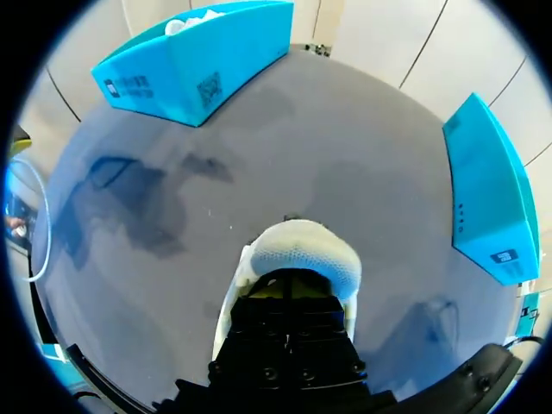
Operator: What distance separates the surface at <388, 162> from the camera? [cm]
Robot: 21.8
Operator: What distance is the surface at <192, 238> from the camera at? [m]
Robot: 0.166
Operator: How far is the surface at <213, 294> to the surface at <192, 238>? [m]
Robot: 0.060
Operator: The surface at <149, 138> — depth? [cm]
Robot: 20.1
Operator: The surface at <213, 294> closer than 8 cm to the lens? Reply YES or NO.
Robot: NO
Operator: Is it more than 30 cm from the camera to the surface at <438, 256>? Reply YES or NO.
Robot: NO
